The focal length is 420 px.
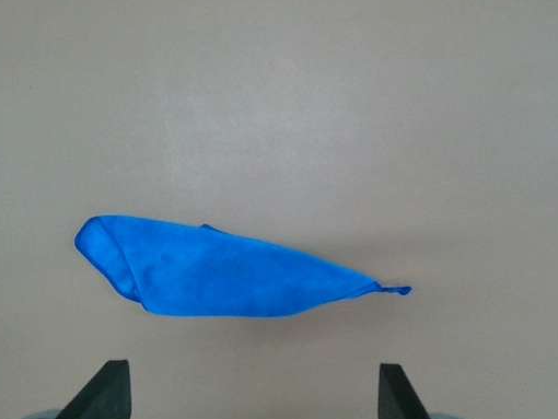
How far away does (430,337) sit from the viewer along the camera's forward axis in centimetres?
56.0

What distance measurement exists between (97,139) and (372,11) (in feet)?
1.258

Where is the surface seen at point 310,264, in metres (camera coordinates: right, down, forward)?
(0.040, 0.071, 0.544)

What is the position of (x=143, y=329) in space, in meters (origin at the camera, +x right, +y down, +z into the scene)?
(-0.180, 0.161, 0.562)

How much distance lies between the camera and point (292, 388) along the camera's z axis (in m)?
0.566

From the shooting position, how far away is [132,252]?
21.43 inches

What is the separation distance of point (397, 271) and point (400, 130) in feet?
0.603

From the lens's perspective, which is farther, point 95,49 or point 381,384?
point 95,49

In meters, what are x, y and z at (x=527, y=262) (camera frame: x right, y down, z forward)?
(0.331, 0.070, 0.552)

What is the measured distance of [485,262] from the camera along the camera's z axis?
1.813 feet

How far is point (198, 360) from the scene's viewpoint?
56.5cm

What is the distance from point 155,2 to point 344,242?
1.261 feet

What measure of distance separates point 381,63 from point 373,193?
0.164 meters

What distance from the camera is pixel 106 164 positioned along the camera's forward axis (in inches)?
21.53

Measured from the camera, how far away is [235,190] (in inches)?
21.62

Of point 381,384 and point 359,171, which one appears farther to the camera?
point 359,171

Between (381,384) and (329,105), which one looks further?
(329,105)

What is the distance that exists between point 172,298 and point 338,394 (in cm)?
25.8

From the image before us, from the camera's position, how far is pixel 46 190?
54.9 cm

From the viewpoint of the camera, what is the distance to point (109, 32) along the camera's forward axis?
0.535 metres

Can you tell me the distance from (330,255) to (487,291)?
216 millimetres
